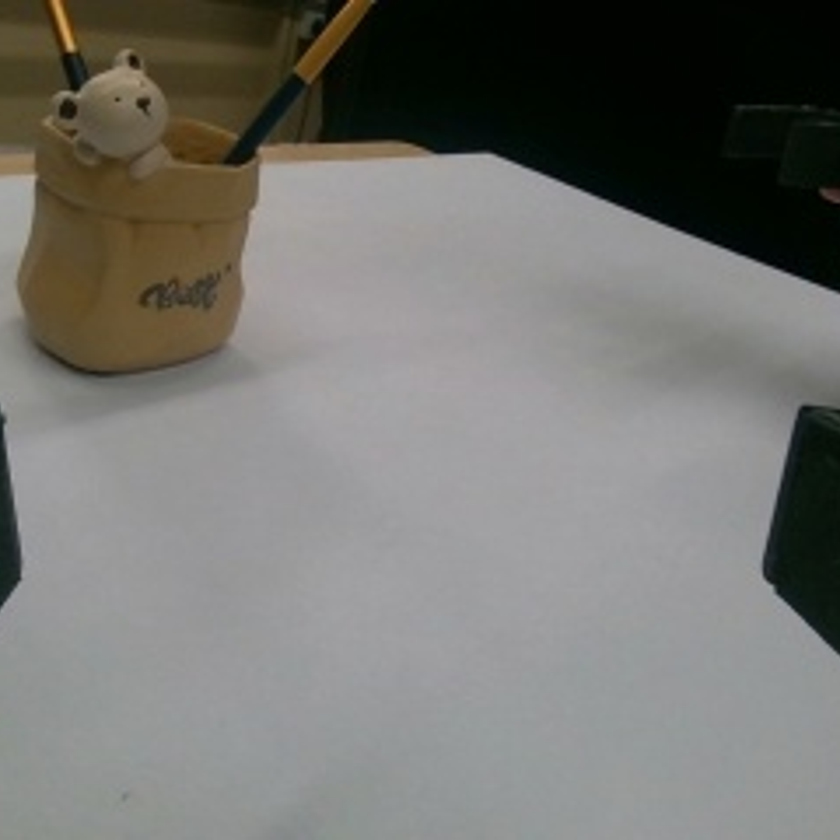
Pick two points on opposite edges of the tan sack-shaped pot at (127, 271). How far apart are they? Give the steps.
Actual size ≈ 7.3 cm
Opposite edges: (31, 231), (239, 259)
Size in pixels = √((239 - 31)² + (259 - 231)²) = 210 px
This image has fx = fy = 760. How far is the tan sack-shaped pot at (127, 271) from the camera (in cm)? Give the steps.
Distance from the camera = focal length × actual size / size in pixels = 760 × 7.3 / 210 = 26.4 cm
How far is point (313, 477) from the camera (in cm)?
25.0
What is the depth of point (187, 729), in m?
0.165
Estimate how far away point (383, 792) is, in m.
0.162
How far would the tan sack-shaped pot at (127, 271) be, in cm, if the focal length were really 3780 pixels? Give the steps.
Distance from the camera = focal length × actual size / size in pixels = 3780 × 7.3 / 210 = 131.4 cm
